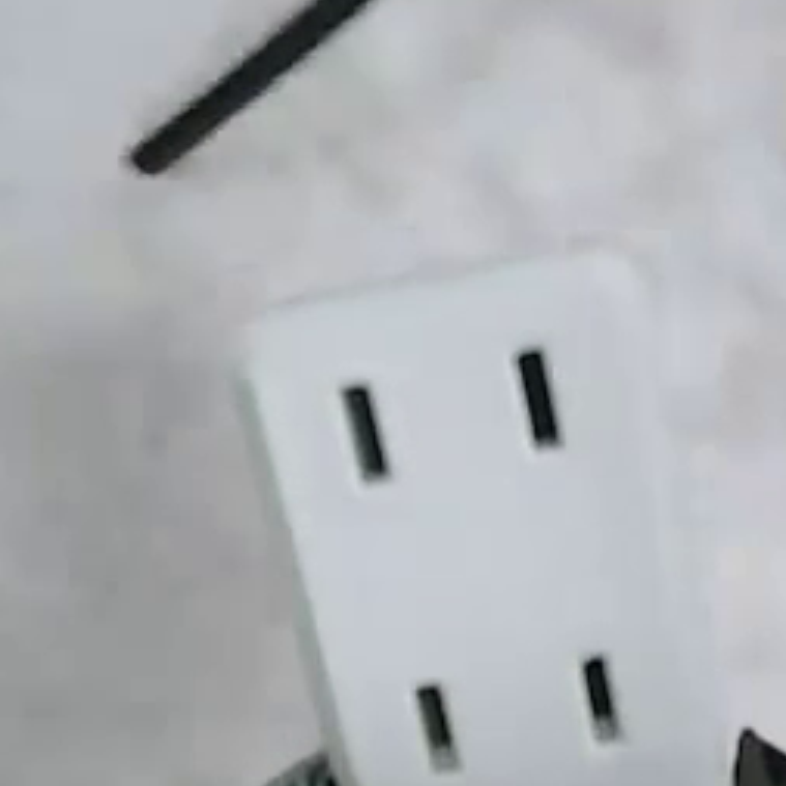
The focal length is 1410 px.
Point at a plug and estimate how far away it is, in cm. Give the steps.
Pixel: (458, 433)
Opposite edges: (310, 660), (700, 586)
Apparent size = sqrt((700 - 310)^2 + (660 - 586)^2) = 397 px
Actual size: about 2.8 cm
Depth = focal length * actual size / apparent size = 1410 * 2.8 / 397 = 9.9 cm
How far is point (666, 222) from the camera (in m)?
0.155
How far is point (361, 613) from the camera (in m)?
0.098
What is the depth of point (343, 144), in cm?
15.1
